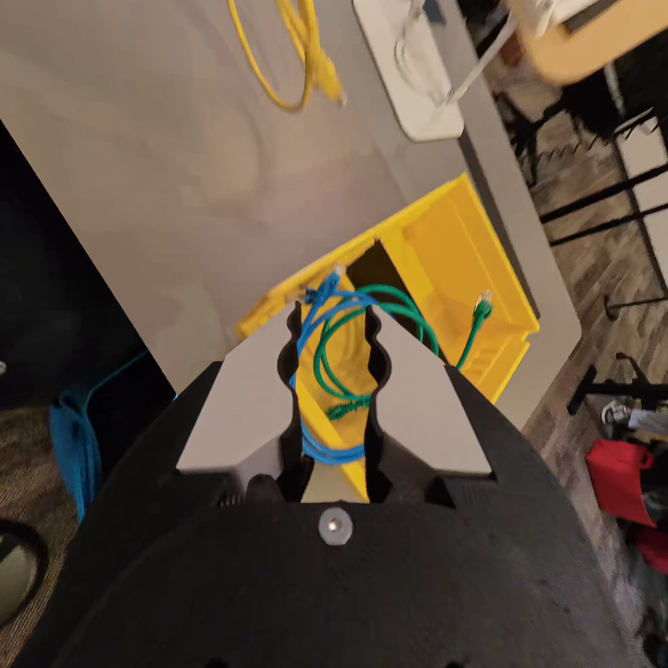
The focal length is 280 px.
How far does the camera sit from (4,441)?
65.3 centimetres

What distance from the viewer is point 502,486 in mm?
60

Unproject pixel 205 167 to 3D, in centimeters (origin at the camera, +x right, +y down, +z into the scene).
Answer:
(-12.7, -16.5, 27.8)

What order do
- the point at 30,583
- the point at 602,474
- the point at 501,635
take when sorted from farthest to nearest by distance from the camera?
the point at 602,474
the point at 30,583
the point at 501,635

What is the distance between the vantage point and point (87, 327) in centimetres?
26.7

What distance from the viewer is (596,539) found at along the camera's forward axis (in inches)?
76.42

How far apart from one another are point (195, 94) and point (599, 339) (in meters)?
3.220

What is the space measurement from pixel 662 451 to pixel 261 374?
9.463 feet

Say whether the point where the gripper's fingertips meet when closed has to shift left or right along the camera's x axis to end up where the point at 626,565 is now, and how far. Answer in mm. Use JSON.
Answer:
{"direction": "right", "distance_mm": 2204}

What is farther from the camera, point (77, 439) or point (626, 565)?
point (626, 565)

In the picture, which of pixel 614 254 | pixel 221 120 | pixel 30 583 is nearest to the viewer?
pixel 221 120

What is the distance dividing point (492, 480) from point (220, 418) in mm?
66

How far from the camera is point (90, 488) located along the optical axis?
0.483 metres

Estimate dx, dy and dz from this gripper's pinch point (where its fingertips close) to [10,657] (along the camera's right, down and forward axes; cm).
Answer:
(-70.7, 72.1, 46.0)

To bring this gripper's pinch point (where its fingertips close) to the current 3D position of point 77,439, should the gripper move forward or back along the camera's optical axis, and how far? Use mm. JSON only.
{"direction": "forward", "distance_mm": 328}

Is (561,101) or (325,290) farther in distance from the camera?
(561,101)

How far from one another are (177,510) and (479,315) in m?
0.297

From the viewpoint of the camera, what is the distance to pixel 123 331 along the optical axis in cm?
30.2

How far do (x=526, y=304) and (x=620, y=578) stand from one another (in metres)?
3.098

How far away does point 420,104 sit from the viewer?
0.452 meters

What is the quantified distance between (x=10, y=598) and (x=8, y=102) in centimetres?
95.0

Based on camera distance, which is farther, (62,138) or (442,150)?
(442,150)

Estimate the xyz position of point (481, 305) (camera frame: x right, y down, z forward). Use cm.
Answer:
(15.0, -2.9, 28.5)

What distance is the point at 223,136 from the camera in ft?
0.953

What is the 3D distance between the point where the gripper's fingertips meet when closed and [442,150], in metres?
0.472

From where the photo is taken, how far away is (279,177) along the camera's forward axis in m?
0.317

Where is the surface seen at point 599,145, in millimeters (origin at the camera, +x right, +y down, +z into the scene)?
(2835, -2010, 2996)
